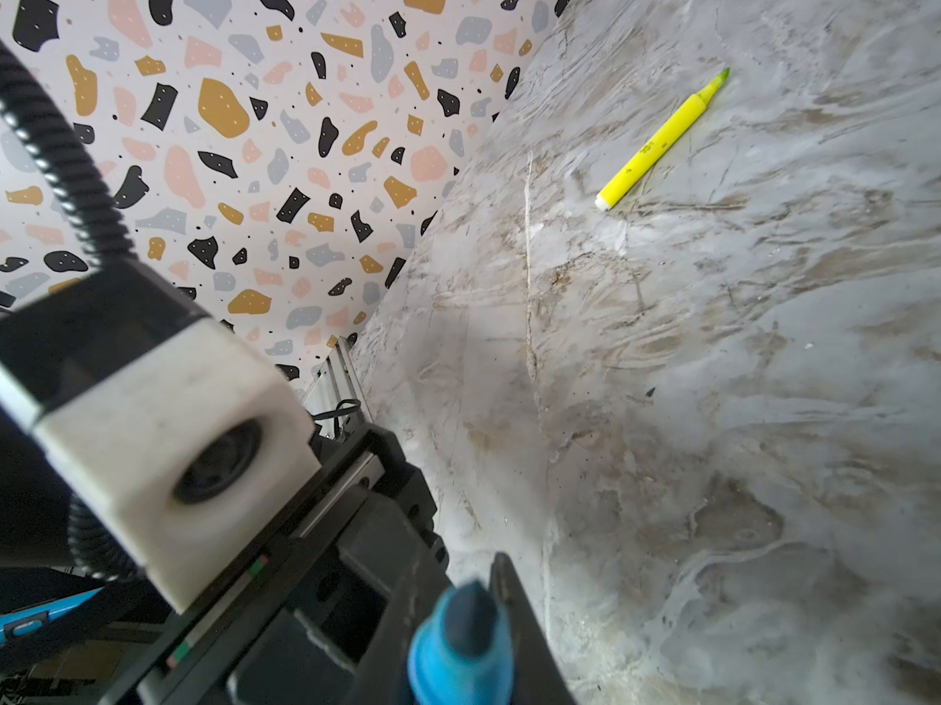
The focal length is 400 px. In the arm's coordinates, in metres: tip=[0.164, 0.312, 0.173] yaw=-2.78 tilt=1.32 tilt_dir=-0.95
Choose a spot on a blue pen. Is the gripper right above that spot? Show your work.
Blue pen: pixel (461, 659)
Spot straight below the gripper: (453, 574)
Gap right in the image ≈ 0.019 m
Gap up in the image ≈ -0.018 m
Image right, in the arm's axes = (cos(yaw), sin(yaw)) = (cos(-2.78), sin(-2.78)) = (-0.935, -0.354)
Image up, in the arm's axes = (-sin(yaw), cos(yaw)) = (0.354, -0.935)
Move = gap right * image right + gap up * image up = 0.019 * (-0.935, -0.354) + (-0.018) * (0.354, -0.935) = (-0.024, 0.010) m
Goal = tip + move = (0.164, 0.312) + (-0.024, 0.010) = (0.140, 0.322) m
Length of the move = sqrt((-0.024)^2 + 0.010^2) = 0.026 m
Lined up (within 0.02 m)? 0.026 >= 0.02, so no
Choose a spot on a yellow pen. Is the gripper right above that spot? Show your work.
Yellow pen: pixel (659, 143)
Spot straight below the gripper: (453, 574)
Gap right in the image ≈ 0.098 m
Gap up in the image ≈ 0.293 m
Image right, in the arm's axes = (cos(yaw), sin(yaw)) = (cos(-2.78), sin(-2.78)) = (-0.935, -0.354)
Image up, in the arm's axes = (-sin(yaw), cos(yaw)) = (0.354, -0.935)
Move = gap right * image right + gap up * image up = 0.098 * (-0.935, -0.354) + 0.293 * (0.354, -0.935) = (0.012, -0.309) m
Goal = tip + move = (0.164, 0.312) + (0.012, -0.309) = (0.176, 0.003) m
Length of the move = sqrt(0.012^2 + (-0.309)^2) = 0.309 m
Lined up (within 0.02 m)? 0.309 >= 0.02, so no
